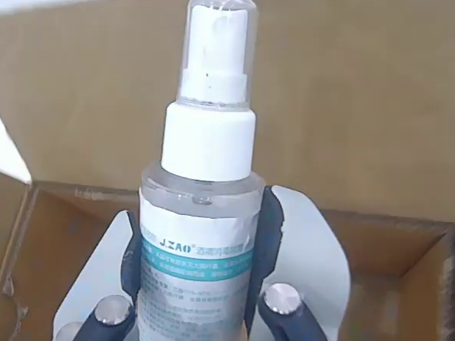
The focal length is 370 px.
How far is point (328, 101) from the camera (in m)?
0.172
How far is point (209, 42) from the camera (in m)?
0.093
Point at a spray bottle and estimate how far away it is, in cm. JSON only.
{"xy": [202, 193], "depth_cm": 10.1}
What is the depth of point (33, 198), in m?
0.299
